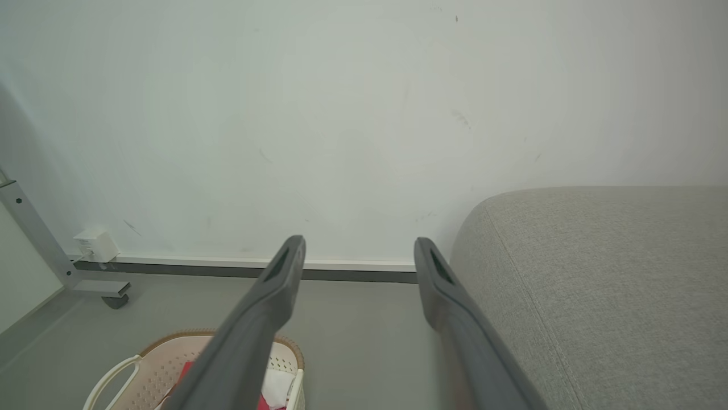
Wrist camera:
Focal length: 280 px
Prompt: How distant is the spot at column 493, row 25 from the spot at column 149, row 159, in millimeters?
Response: around 787 mm

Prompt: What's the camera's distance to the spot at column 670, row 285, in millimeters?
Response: around 233 mm

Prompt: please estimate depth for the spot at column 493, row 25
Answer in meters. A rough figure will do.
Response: around 0.45 m

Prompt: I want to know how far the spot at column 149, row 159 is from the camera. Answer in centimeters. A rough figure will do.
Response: around 66 cm

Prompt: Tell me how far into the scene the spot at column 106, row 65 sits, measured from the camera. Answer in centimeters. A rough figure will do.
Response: around 56 cm

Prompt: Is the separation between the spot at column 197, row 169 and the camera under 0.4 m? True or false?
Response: false

